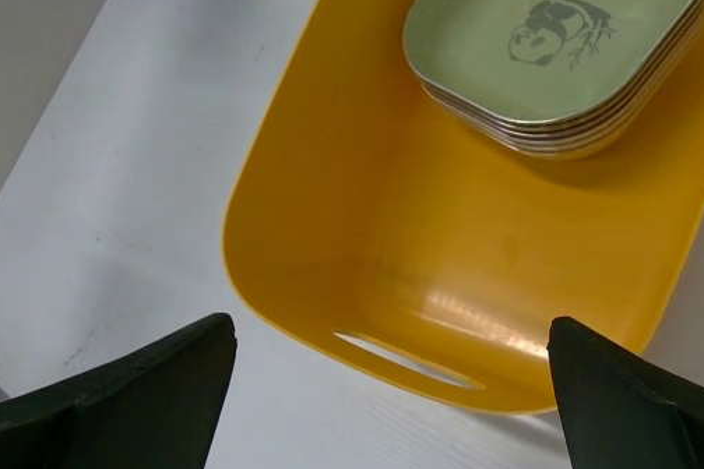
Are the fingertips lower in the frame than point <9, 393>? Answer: No
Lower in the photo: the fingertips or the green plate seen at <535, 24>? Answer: The fingertips
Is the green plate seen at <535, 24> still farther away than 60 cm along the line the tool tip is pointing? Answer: No
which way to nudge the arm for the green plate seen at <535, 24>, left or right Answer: right
